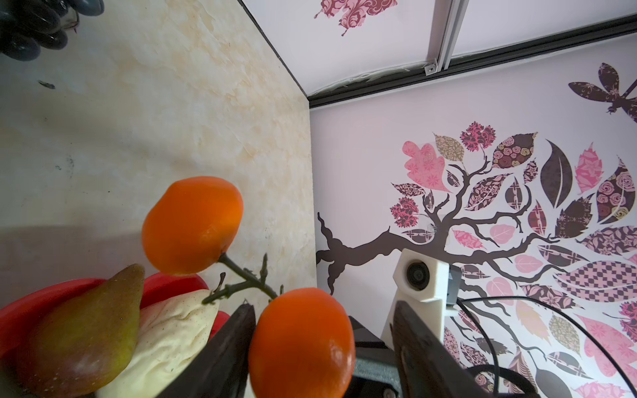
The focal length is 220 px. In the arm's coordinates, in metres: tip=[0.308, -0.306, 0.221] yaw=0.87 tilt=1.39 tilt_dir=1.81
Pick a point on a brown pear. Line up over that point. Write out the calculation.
Brown pear: at (76, 351)
Going straight down, the gripper lands at: (100, 313)
Error right in the picture ≈ -0.006 m
Error up in the picture ≈ -0.017 m
Picture right, in the arm's axes = (cos(yaw), sin(yaw)) = (cos(0.87), sin(0.87)) = (0.645, 0.764)
Picture up, in the arm's axes = (-sin(yaw), cos(yaw)) = (-0.764, 0.645)
Move = error right × picture right + error up × picture up = -0.006 × (0.645, 0.764) + (-0.017) × (-0.764, 0.645) = (0.009, -0.016) m
New position = tip + move = (0.308, -0.306) + (0.009, -0.016) = (0.317, -0.322) m
Distance to move = √(0.009² + (-0.016)²) = 0.018 m
Lined up already (within 0.02 m)? 0.018 < 0.02, so yes
